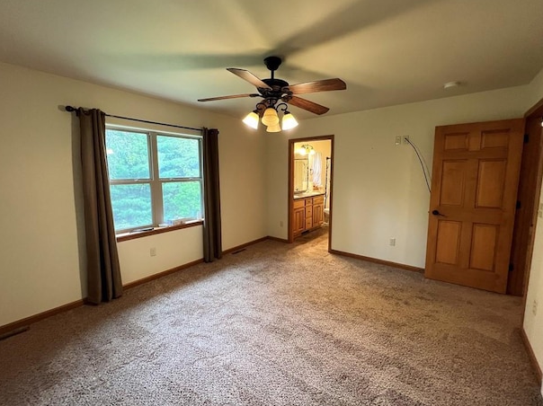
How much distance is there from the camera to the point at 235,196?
444 centimetres

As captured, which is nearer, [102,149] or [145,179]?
[102,149]

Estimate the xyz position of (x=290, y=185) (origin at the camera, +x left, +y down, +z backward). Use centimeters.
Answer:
(-37, -34, -481)

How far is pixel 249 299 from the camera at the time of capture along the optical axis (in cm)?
284

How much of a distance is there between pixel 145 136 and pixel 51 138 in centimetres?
99

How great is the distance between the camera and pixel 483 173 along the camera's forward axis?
9.64 ft

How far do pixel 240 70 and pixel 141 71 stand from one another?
4.23 feet

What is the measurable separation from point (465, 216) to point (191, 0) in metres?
3.53

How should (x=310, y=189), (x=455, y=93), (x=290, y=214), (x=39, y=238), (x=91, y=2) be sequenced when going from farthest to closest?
(x=310, y=189), (x=290, y=214), (x=455, y=93), (x=39, y=238), (x=91, y=2)

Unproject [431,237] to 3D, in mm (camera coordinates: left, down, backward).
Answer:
(-2094, 449, -3298)

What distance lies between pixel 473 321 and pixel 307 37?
291 cm

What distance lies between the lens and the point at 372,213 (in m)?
3.91

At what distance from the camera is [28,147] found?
7.48ft

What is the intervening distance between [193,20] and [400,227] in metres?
3.52

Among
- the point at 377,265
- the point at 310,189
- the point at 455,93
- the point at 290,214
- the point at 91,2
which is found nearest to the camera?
the point at 91,2

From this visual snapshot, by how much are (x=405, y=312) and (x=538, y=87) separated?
2535mm

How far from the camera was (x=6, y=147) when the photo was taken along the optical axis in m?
2.16

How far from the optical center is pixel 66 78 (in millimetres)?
2453

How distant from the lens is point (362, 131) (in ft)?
12.6

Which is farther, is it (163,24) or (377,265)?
(377,265)

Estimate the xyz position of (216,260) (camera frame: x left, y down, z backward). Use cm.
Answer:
(90, 92, -408)

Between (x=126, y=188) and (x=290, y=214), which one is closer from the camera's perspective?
(x=126, y=188)

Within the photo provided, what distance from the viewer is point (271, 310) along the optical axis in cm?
262
